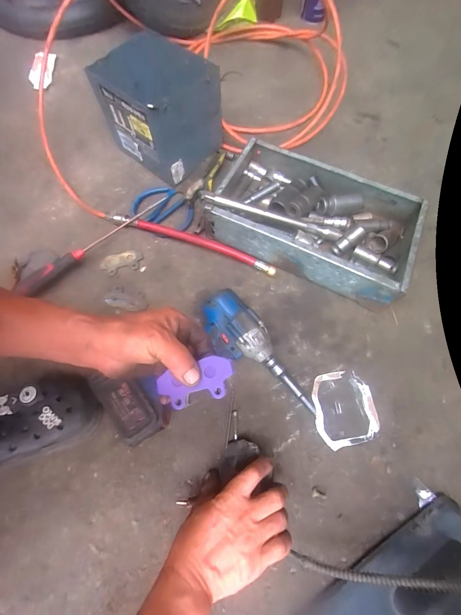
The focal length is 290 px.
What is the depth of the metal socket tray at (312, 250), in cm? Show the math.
Edges: (201, 196), (412, 271)
Real size across the line of sight ≈ 39.4 cm
Size in the image = √((412 − 201)² + (271 − 196)²) = 224 px
Depth = focal length × real size ÷ size in the image = 290 × 39.4 ÷ 224 = 51.0 cm
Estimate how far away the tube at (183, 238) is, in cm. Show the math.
Edges: (104, 216), (275, 273)
Real size across the line of sight ≈ 32.6 cm
Size in the image = √((275 − 104)² + (273 − 216)²) = 180 px
Depth = focal length × real size ÷ size in the image = 290 × 32.6 ÷ 180 = 52.5 cm
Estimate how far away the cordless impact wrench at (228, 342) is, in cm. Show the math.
Edges: (110, 415), (301, 387)
Real size across the line of sight ≈ 27.1 cm
Size in the image = √((301 − 110)² + (415 − 387)²) = 193 px
Depth = focal length × real size ÷ size in the image = 290 × 27.1 ÷ 193 = 40.7 cm
